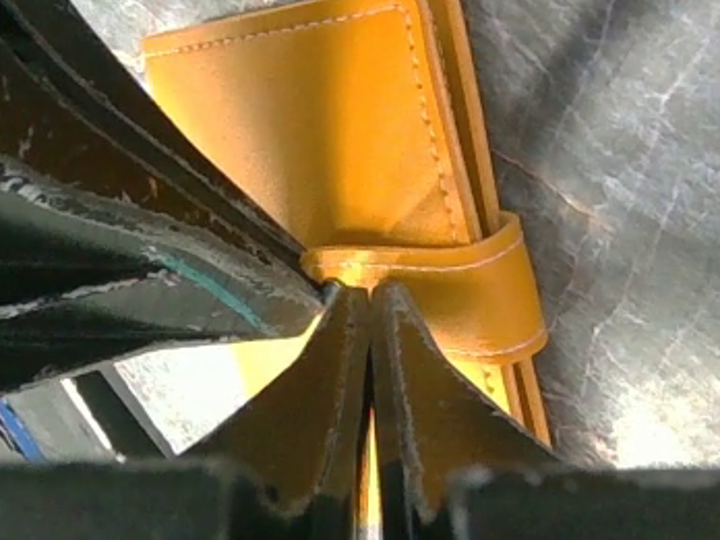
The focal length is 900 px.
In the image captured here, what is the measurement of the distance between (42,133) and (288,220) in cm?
6.7

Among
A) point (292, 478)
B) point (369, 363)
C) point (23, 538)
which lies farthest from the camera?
point (369, 363)

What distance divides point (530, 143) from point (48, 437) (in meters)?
0.256

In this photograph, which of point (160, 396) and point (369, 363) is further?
point (160, 396)

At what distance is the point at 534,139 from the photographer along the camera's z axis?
0.469ft

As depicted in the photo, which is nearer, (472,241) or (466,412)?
(466,412)

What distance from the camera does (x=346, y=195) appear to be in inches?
6.13

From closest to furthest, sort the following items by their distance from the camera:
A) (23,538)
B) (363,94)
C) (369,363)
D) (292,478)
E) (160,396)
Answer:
1. (23,538)
2. (292,478)
3. (369,363)
4. (363,94)
5. (160,396)

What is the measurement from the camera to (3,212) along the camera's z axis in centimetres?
12.1

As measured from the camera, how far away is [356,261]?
0.511 ft

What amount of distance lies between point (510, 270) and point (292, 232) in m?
0.044

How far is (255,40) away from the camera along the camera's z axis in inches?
6.19

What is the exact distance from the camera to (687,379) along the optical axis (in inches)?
5.59

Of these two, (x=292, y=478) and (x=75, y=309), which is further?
(x=75, y=309)

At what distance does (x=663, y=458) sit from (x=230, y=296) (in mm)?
77

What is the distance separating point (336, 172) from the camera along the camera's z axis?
15.5 centimetres

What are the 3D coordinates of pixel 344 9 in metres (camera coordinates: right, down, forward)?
(-0.002, -0.042, 0.141)

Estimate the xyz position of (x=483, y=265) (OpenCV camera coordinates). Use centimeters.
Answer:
(2.0, -0.1, 14.4)

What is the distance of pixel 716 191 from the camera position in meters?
0.126

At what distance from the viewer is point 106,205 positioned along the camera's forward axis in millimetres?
114

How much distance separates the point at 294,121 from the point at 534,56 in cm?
4.4

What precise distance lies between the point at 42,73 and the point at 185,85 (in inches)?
2.64

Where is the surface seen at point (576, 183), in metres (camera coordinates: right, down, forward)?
(0.035, -0.014, 0.141)
